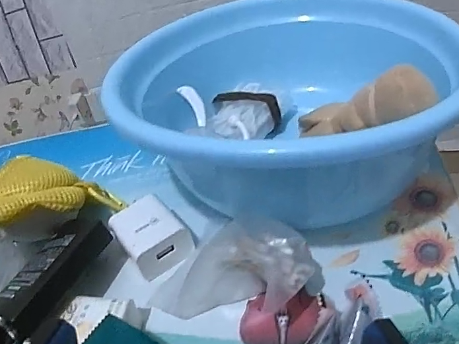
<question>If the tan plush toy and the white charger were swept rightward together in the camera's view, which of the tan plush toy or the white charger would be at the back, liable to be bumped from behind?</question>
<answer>the white charger</answer>
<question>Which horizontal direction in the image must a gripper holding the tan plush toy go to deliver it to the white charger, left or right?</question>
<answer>left</answer>
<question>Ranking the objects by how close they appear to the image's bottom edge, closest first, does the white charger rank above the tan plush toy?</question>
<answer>yes</answer>
